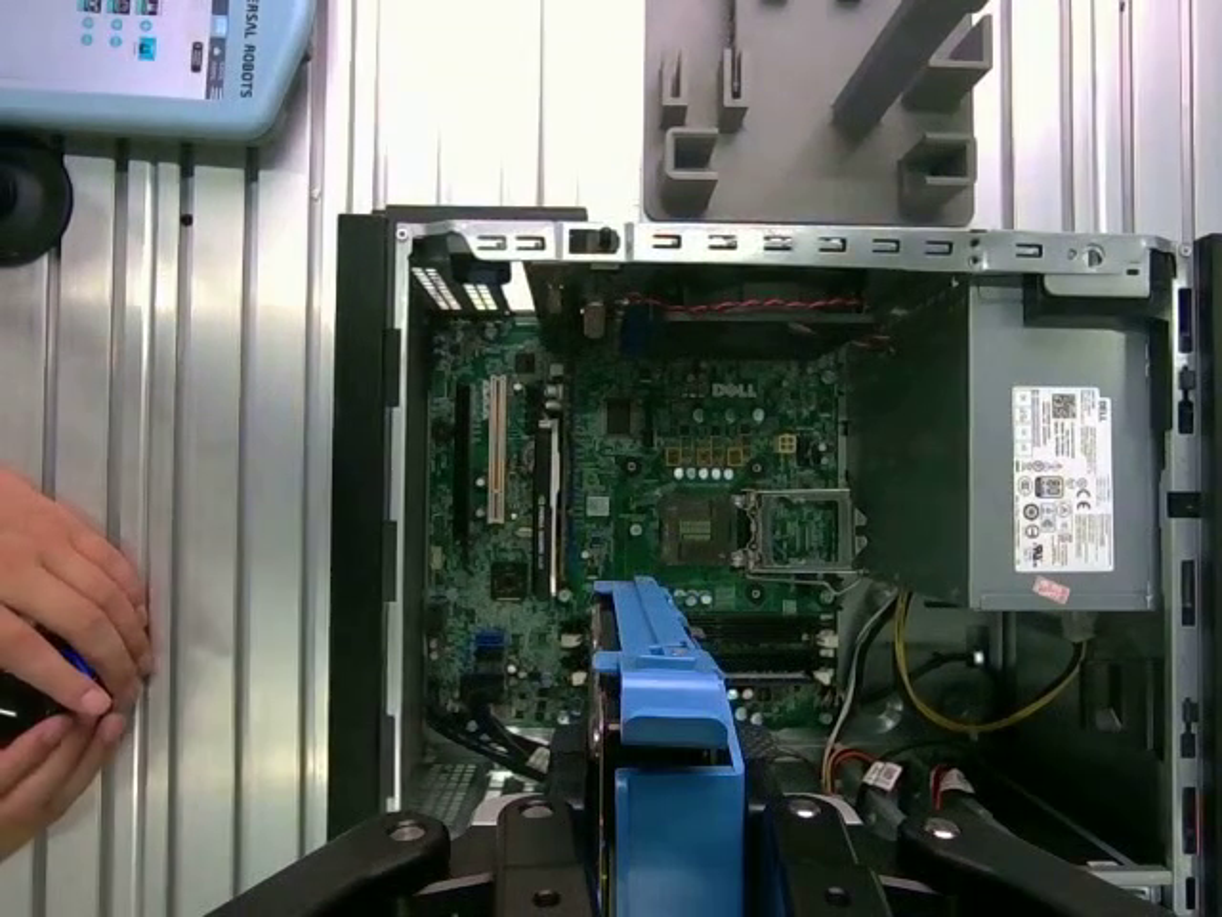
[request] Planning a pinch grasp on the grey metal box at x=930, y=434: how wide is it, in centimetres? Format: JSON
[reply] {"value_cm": 15.7}
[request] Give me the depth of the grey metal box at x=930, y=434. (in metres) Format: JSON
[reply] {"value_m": 0.352}
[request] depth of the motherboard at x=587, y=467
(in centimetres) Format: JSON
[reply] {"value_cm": 45.2}
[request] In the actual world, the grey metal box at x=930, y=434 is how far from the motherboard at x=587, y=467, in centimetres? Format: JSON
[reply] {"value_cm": 19.2}
